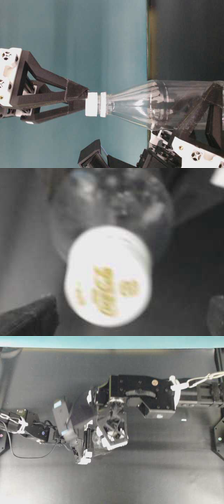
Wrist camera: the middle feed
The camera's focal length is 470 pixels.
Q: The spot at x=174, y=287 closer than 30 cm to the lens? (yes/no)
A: No.
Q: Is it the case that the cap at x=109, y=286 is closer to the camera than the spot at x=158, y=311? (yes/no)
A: Yes.
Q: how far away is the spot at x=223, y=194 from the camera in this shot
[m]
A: Estimated at 0.263 m.
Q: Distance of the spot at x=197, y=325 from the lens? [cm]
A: Looks like 39.1 cm.
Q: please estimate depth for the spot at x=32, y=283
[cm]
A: I'd estimate 38.1 cm.
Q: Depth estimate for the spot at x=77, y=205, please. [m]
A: Looks like 0.225 m.
